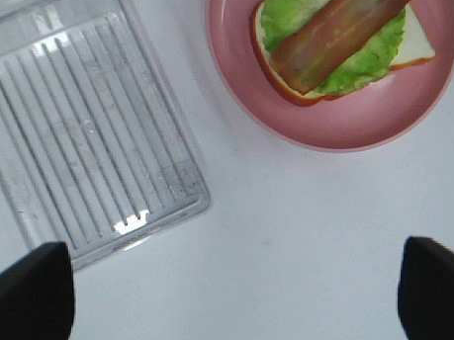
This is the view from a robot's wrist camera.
1. Say whether the bacon strip at [346, 23] is less than 0.2 m from the pincer tips. Return a boolean.
False
2. Does the end effector need a leftward or rightward shift to align with the plate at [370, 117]?
Right
3. How far away along the pointing direction is the plate from the gripper fingertips?
0.293 m
